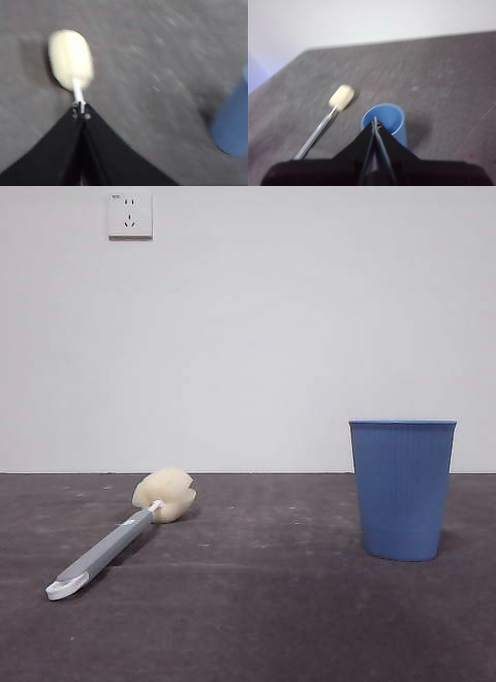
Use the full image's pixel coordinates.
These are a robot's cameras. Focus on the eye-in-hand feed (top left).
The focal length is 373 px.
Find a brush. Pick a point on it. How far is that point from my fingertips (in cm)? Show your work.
Where the fingertips would meet: at (81, 116), depth ≈ 13.3 cm
Brush: at (71, 58), depth ≈ 44.2 cm
Forward = object depth - fingertip depth = 44.2 - 13.3 = 30.9 cm
Right of the fingertips ≈ -1.2 cm
Down from the fingertips ≈ -0.6 cm
Distance = sqrt(forward^2 + right^2 + down^2) = sqrt(30.9^2 + (-1.2)^2 + (-0.6)^2) = 30.9 cm
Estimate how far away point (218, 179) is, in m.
0.460
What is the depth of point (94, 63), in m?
0.550
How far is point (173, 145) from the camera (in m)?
0.479
